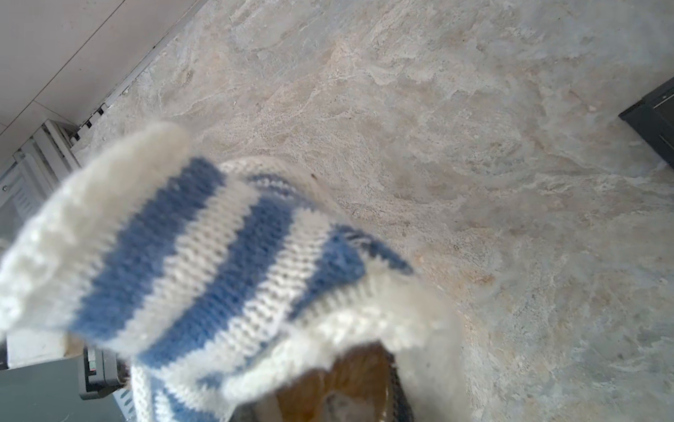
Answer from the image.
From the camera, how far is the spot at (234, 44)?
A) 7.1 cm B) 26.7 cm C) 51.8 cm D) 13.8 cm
C) 51.8 cm

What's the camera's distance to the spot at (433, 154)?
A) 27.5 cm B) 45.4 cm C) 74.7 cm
B) 45.4 cm

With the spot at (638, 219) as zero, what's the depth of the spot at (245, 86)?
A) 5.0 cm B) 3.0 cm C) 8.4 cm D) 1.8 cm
C) 8.4 cm

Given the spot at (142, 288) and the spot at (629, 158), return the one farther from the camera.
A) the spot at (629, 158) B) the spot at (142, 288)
A) the spot at (629, 158)

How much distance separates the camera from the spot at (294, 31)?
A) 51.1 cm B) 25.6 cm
A) 51.1 cm

